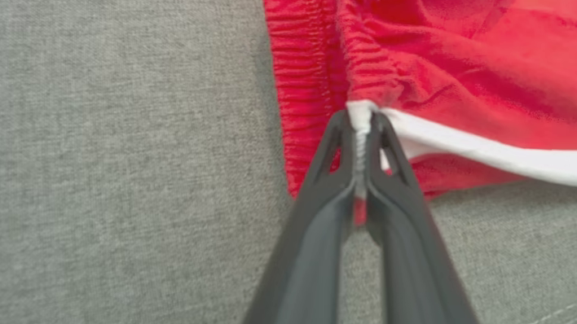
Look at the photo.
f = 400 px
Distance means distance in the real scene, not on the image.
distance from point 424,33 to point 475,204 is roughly 64 mm
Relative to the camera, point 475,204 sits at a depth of 138 mm.
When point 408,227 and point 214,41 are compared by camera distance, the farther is point 214,41.
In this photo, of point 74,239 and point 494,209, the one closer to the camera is point 74,239.
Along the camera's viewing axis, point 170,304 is 114 mm out.
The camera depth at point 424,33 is 122 mm.
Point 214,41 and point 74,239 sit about 73 mm from each other.
